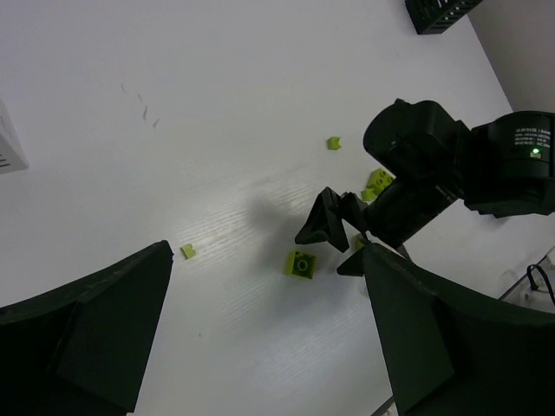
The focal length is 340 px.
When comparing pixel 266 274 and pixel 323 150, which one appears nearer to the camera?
pixel 266 274

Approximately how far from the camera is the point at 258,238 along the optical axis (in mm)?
443

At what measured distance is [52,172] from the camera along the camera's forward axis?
363 mm

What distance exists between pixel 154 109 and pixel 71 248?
0.622ft

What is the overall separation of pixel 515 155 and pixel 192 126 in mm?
352

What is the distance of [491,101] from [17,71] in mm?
827

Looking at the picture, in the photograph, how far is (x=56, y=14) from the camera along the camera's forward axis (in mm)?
399

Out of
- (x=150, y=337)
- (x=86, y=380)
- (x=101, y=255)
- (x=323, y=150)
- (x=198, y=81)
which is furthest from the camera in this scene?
(x=323, y=150)

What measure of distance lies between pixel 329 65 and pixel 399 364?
53.5 cm

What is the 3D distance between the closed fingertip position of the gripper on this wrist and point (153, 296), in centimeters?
4.9

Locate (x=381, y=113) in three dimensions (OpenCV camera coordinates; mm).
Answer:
(95, -88, 317)

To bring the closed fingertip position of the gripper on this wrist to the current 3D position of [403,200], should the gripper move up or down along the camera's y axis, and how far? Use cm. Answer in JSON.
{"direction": "up", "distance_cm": 2.6}

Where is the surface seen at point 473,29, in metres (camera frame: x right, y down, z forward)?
(0.434, -0.403, 0.760)

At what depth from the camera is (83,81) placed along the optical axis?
396 millimetres

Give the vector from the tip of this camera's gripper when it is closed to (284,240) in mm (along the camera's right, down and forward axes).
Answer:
(11, 25, 308)

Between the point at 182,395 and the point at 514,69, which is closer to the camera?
the point at 182,395

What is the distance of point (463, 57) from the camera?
2.352 ft

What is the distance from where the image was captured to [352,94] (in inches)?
22.22

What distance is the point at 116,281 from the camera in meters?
0.101

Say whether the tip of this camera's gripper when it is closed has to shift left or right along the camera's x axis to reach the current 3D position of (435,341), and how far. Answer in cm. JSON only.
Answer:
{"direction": "right", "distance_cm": 4.4}

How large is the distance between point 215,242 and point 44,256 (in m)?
0.178

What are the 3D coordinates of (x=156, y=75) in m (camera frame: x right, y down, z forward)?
(-0.159, -0.170, 0.433)

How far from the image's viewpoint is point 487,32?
2.577ft

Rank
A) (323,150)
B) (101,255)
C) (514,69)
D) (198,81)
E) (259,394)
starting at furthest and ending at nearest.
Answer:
(514,69), (323,150), (198,81), (259,394), (101,255)

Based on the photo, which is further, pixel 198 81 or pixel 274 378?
pixel 198 81

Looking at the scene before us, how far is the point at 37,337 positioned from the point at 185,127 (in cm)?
39.4

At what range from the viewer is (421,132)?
27.1 centimetres
